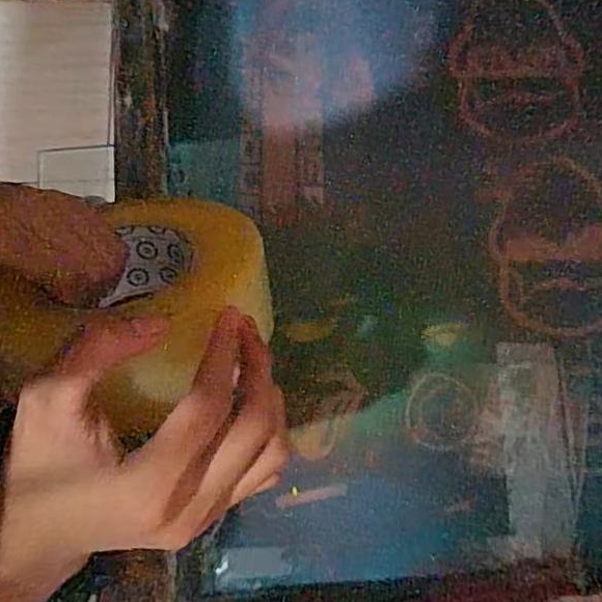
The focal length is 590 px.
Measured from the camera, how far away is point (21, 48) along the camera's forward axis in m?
1.16

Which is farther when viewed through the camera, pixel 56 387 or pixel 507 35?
pixel 507 35

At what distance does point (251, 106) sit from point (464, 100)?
16.8 centimetres

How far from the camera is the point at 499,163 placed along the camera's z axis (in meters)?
0.45

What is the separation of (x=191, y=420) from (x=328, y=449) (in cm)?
20.3

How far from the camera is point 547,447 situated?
41.9 cm

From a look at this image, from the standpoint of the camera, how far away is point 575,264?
42.9 cm

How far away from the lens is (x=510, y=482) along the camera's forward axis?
0.42 m

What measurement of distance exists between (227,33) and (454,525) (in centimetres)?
40.7

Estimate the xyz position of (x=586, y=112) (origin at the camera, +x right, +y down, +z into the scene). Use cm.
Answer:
(22.0, -14.6, 43.6)

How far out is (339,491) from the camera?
425 mm

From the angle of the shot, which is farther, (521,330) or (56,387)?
(521,330)

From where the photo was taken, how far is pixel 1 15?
1.14 m

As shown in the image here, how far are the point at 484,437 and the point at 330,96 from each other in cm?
28.5

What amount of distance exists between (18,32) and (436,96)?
1.03m

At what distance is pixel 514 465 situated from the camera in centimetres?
42.0

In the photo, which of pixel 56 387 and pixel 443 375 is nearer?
pixel 56 387

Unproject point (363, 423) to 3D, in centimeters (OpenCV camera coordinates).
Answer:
(4.7, 8.6, 42.9)

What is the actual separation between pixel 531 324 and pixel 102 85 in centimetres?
102.8

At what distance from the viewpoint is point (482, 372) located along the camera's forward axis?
0.43 m

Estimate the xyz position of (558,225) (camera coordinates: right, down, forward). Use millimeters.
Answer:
(194, -58, 433)
